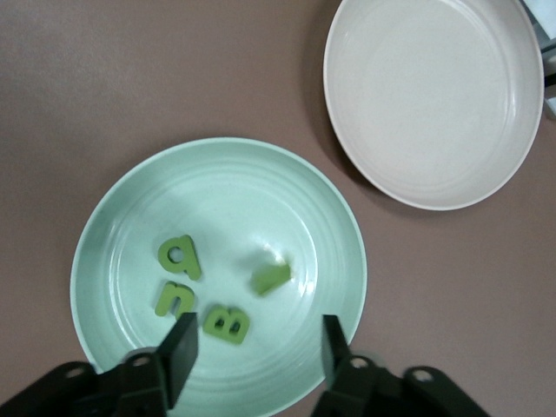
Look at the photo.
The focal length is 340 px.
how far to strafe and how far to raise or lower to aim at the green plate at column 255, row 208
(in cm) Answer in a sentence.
To line the gripper up with the green plate at column 255, row 208, it should move 0.8 centimeters to the left and 5.8 centimeters up.

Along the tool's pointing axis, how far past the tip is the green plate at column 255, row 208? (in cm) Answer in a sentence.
The remaining forward travel before the fingers are even with the green plate at column 255, row 208 is 9.1 centimeters.

